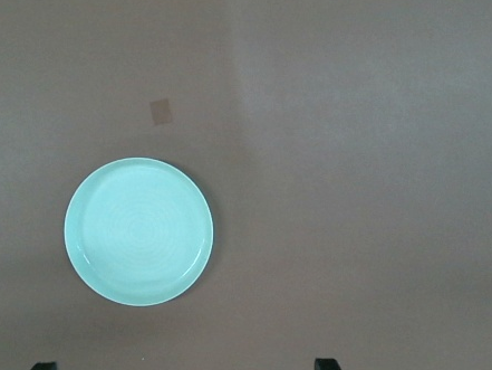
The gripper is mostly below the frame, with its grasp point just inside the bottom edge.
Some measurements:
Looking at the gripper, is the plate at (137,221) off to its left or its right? Left.
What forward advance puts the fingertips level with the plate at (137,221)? 387 mm.
